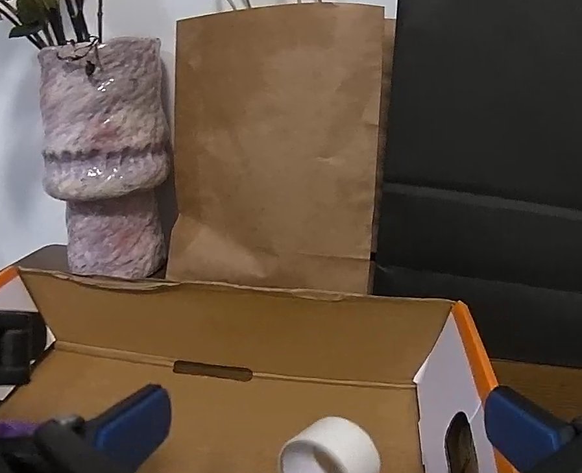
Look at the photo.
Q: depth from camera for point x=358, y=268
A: 16.1in
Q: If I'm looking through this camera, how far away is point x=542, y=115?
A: 11.7in
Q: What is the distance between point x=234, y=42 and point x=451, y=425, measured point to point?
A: 14.0in
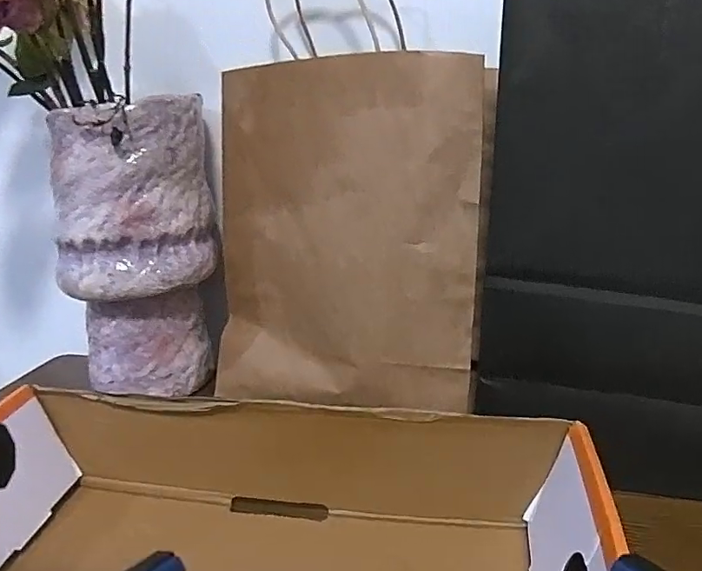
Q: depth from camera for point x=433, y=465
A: 13.3in
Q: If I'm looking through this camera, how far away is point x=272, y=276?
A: 19.2in
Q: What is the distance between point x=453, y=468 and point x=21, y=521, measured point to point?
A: 9.9in
